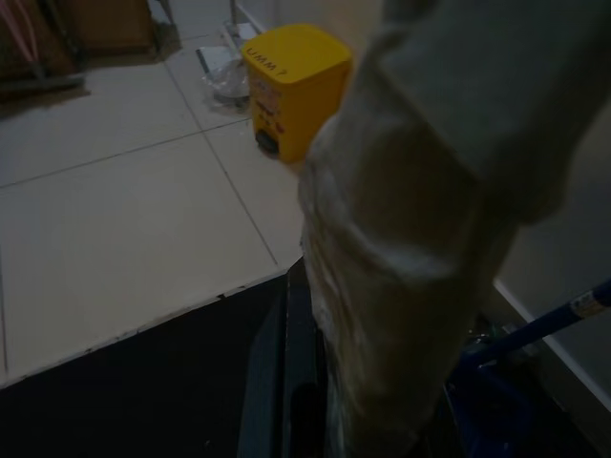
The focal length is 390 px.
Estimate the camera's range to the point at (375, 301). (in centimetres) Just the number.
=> 5.8
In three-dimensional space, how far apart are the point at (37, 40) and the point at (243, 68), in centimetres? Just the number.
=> 55.1
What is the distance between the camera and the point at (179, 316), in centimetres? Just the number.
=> 76.6
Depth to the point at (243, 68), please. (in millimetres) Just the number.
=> 1147
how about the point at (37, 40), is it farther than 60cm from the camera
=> yes
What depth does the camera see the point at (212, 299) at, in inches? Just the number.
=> 31.2
